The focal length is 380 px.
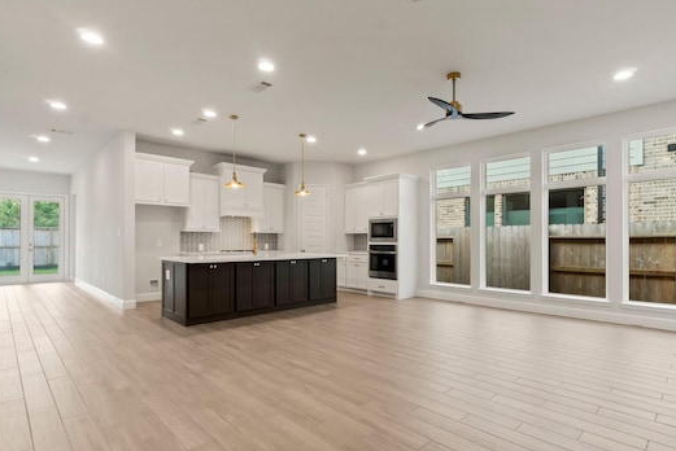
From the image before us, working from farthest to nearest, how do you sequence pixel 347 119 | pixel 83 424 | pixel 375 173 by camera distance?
pixel 375 173 > pixel 347 119 > pixel 83 424

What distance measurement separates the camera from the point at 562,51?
3.75m

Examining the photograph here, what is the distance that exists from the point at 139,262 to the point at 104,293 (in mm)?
1047

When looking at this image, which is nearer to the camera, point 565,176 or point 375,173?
point 565,176

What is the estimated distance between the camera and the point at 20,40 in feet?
12.5

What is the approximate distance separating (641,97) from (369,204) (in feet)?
16.6

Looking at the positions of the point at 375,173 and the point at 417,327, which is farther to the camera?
the point at 375,173

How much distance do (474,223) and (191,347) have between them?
531 centimetres

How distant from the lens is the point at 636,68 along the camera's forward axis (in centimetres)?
407

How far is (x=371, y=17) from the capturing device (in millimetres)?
3276

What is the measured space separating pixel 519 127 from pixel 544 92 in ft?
5.11

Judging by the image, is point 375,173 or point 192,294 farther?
point 375,173

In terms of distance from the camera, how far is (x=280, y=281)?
6.25 m

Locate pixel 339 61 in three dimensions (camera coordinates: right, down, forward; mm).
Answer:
(24, -1723, 4073)

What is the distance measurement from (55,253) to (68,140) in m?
5.21

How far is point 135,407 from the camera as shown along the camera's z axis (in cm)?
271

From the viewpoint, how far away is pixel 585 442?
84.2 inches

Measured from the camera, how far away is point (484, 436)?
2240 millimetres

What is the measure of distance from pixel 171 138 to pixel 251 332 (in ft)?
14.0

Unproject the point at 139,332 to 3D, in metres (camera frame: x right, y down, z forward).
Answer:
(-2.53, 1.38, 4.91)

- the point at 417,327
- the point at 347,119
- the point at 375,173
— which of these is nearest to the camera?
the point at 417,327

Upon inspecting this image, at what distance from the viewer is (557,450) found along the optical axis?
81.2 inches

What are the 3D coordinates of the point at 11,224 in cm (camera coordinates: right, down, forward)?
(-862, 1, 1046)
